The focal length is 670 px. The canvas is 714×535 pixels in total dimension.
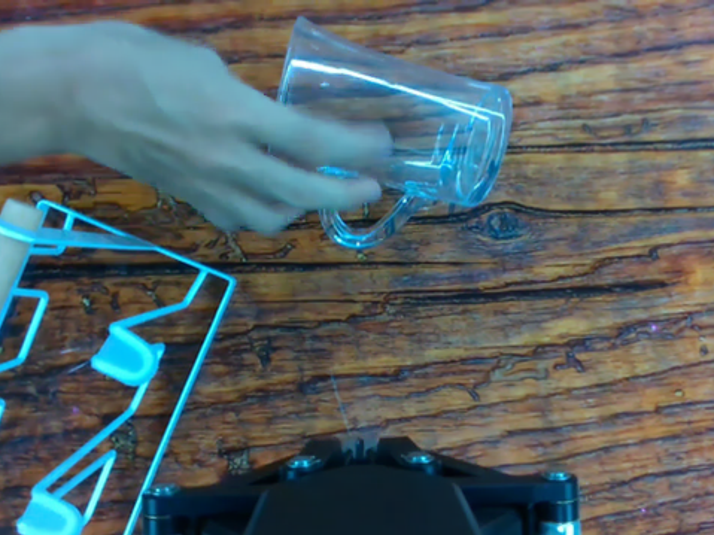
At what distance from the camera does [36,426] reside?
0.44m

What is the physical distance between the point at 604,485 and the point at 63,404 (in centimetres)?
36.1

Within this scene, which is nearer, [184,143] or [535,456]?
[184,143]

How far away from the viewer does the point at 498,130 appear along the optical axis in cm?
37.9

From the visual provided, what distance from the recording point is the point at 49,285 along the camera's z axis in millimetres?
440

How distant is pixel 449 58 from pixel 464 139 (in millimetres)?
87

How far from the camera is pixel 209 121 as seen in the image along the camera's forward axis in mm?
289

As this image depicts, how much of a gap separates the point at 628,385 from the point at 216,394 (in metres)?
0.27

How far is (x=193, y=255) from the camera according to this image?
0.44 meters

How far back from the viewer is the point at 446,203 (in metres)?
0.45

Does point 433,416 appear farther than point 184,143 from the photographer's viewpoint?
Yes

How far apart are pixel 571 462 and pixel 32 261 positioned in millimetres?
379

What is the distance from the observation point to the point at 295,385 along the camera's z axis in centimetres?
44.5

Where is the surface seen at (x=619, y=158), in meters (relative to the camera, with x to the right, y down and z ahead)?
(0.175, -0.072, 0.448)

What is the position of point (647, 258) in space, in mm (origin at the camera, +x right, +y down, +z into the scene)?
(194, -6, 449)

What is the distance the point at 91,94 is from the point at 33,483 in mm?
284

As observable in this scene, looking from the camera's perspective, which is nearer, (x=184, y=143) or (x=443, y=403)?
(x=184, y=143)

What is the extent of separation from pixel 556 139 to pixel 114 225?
0.974 ft

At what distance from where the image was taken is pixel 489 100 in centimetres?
38.5

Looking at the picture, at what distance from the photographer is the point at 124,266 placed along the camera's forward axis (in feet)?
1.45

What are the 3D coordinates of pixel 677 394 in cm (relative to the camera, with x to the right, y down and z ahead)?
(21.5, 8.5, 45.0)
